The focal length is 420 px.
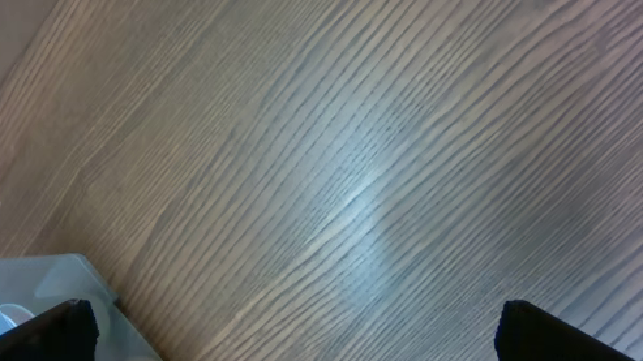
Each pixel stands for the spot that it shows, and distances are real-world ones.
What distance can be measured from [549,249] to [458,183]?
0.261 ft

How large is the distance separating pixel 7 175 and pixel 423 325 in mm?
463

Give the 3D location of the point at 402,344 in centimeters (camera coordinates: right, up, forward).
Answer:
(6.5, -13.3, 35.0)

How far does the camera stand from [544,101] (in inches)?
12.80

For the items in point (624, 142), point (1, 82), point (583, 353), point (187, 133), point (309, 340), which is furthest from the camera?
point (1, 82)

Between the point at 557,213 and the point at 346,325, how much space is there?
0.606 ft

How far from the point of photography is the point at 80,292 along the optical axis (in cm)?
37.9

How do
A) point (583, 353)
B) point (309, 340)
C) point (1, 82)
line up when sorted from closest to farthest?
1. point (583, 353)
2. point (309, 340)
3. point (1, 82)

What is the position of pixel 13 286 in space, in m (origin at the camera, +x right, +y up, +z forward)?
(-0.254, -0.088, 0.331)

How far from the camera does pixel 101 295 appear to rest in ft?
1.310

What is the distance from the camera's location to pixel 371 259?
35.5cm

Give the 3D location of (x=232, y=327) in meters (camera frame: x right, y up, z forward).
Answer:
(-0.082, -0.135, 0.384)

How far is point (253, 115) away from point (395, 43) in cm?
13.7

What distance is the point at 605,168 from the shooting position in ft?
1.037

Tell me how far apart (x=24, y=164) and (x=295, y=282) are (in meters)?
0.332

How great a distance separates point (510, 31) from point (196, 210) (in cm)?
30.5

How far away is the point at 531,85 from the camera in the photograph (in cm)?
32.7

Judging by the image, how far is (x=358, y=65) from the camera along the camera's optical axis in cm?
35.7

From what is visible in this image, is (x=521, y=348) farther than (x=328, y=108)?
No

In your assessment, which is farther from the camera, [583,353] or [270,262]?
[270,262]

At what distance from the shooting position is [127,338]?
15.57 inches

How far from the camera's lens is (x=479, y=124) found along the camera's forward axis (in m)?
0.336

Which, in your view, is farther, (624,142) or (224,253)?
(224,253)
